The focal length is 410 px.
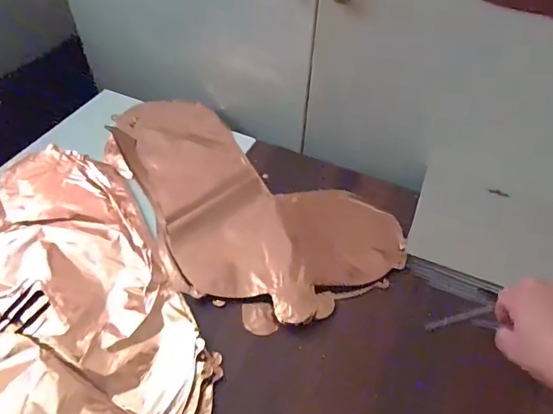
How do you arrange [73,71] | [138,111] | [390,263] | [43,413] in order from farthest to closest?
[73,71] > [138,111] > [390,263] > [43,413]

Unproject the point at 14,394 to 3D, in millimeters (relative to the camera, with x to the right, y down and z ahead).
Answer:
(-234, 167, 368)

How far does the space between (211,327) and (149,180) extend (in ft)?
0.78

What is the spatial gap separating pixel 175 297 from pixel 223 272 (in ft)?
0.19

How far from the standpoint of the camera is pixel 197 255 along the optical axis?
47.5 cm

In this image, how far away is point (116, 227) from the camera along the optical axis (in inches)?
19.79

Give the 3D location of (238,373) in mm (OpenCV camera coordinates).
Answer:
(-37, 161, 398)

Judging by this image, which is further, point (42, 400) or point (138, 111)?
point (138, 111)

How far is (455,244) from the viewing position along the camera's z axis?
60.1 cm

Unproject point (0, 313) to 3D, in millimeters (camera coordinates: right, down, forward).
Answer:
(-284, 110, 425)

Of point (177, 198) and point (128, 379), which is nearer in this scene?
point (128, 379)

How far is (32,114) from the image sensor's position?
781mm

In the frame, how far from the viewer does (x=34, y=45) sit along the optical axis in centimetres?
76.4

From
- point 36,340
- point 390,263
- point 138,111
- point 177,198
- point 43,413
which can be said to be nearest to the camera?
point 43,413

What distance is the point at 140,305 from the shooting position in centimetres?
43.8

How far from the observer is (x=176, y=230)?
0.50 m

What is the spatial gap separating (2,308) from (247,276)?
0.839 ft

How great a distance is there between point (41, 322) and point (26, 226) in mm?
133

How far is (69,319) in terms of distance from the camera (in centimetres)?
42.0

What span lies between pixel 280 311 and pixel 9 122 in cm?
61.3

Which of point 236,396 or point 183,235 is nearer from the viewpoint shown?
point 236,396

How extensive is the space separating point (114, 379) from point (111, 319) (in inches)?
2.53

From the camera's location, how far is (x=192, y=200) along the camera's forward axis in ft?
1.77
